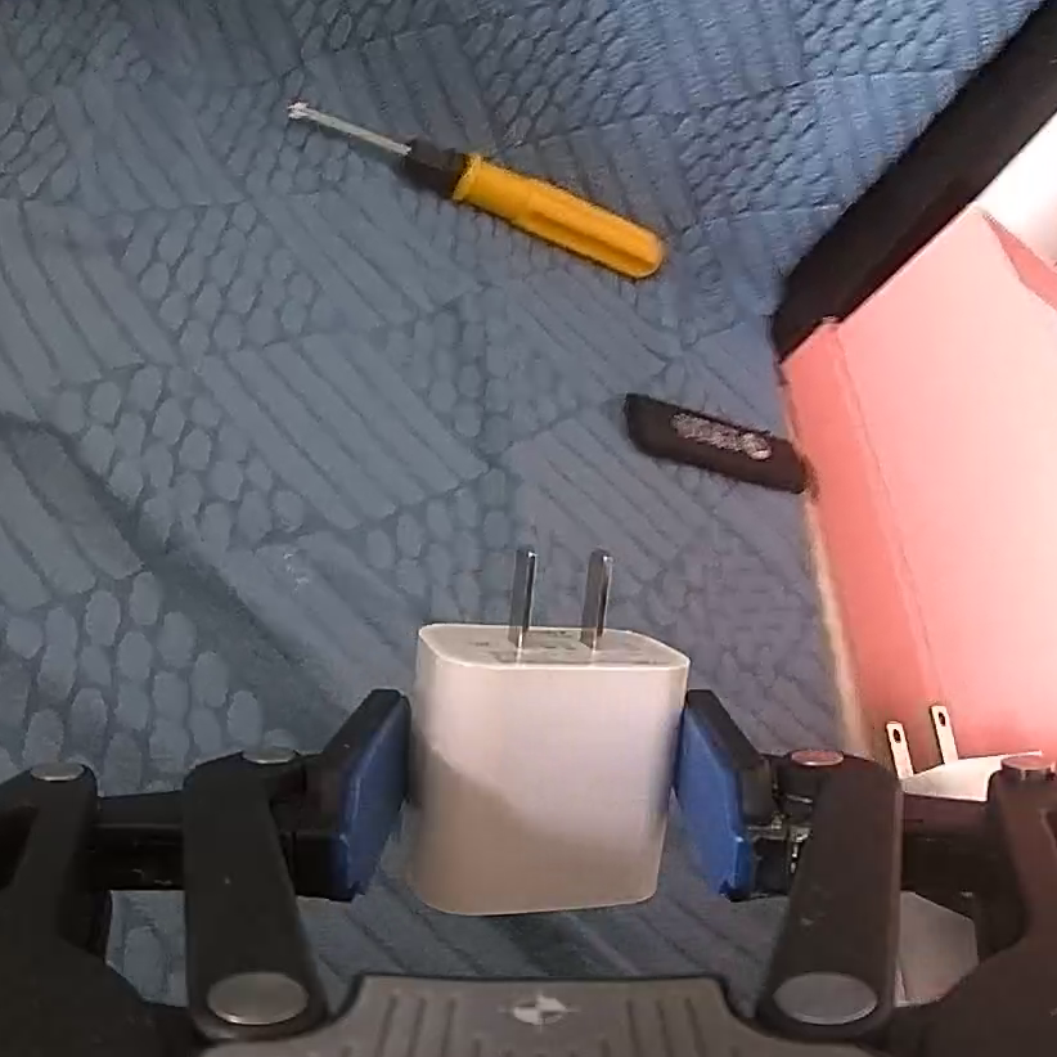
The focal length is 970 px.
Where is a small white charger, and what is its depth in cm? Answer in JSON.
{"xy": [547, 774], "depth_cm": 13.0}
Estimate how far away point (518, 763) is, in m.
0.129
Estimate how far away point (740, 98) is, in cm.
37.7
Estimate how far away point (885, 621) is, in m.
0.347
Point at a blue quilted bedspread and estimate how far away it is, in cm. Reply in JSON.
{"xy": [161, 401], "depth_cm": 24.5}
